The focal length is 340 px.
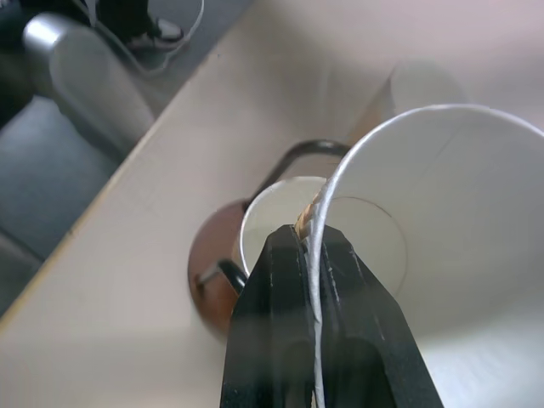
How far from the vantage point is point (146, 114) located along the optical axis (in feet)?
1.58

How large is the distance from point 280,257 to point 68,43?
1.316ft

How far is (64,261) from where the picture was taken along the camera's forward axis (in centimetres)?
21.8

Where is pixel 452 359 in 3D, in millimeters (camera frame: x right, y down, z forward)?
(63, 53, 113)

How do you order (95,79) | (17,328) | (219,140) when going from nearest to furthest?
1. (17,328)
2. (219,140)
3. (95,79)

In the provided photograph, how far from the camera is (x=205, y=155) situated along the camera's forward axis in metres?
0.27

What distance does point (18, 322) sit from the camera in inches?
7.94

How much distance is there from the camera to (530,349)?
0.342 ft

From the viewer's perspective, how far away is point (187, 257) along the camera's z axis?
0.24m

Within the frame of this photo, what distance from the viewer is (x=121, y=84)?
442 millimetres

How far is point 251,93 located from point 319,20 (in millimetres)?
127

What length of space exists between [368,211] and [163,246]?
0.15m

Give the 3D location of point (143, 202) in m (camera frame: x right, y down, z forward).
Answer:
(-0.090, -0.001, 0.243)

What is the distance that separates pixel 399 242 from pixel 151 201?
175mm

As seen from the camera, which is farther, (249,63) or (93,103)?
(93,103)

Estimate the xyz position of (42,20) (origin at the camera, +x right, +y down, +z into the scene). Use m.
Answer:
(-0.232, -0.190, 0.343)

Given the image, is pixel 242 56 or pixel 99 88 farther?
pixel 99 88

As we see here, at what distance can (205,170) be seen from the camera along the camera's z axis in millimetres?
264

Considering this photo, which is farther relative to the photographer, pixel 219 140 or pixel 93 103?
pixel 93 103

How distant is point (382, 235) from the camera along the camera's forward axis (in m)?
0.14

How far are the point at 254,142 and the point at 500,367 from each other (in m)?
0.22

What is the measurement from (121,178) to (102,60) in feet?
0.79

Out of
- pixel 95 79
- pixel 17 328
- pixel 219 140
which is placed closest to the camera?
pixel 17 328
